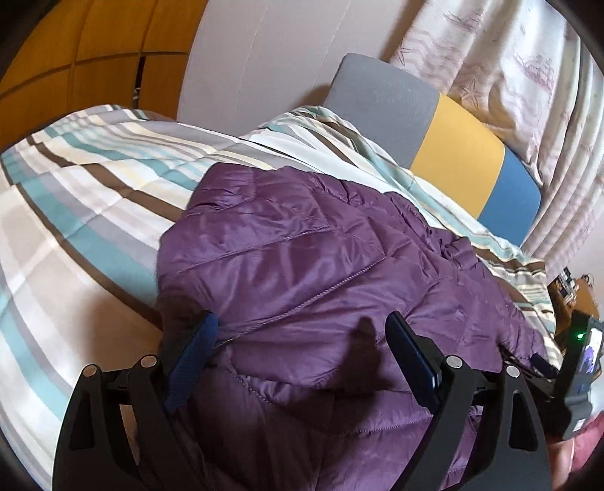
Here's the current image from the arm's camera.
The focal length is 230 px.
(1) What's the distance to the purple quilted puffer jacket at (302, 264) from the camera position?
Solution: Approximately 136 millimeters.
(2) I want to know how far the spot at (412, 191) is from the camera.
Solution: Approximately 695 millimeters.
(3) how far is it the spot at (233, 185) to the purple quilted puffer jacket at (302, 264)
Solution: Just about 96 millimeters.
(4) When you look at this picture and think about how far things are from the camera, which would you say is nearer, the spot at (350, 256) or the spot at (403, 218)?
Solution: That's the spot at (350, 256).
